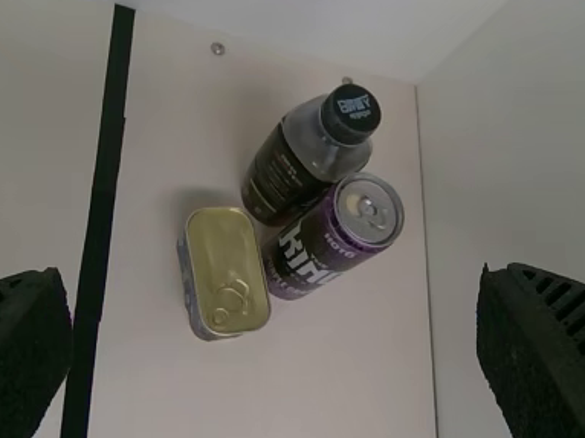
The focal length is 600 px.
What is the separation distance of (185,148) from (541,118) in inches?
11.88

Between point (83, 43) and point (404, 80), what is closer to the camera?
point (83, 43)

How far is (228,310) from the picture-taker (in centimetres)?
45.2

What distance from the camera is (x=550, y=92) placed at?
47.4 cm

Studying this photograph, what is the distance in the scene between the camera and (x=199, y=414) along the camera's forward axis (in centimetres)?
46.3

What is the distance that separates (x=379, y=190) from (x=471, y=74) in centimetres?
23.3

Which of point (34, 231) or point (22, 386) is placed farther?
point (34, 231)

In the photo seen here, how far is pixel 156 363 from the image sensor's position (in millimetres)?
464

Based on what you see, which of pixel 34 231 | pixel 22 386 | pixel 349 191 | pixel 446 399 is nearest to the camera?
pixel 22 386

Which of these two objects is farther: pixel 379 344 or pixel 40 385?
pixel 379 344

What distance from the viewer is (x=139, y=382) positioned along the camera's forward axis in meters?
0.455

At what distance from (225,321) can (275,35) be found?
0.991ft

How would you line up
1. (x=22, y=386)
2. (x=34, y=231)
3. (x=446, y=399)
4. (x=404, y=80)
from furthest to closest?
(x=404, y=80), (x=446, y=399), (x=34, y=231), (x=22, y=386)

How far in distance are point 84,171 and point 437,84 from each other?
36.4cm

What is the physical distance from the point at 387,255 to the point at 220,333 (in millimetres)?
206

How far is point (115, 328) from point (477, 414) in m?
0.306

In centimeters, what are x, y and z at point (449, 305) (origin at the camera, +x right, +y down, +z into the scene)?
(14.8, 8.2, 55.6)

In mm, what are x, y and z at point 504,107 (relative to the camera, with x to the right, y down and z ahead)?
(187, -98, 525)

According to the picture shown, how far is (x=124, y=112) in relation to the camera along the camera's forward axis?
529mm

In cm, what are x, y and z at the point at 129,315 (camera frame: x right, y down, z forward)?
(-12.7, 7.5, 47.0)

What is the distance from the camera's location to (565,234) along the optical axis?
436mm

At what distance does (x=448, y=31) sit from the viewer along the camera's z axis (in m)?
0.592

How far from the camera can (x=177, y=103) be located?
1.812 feet
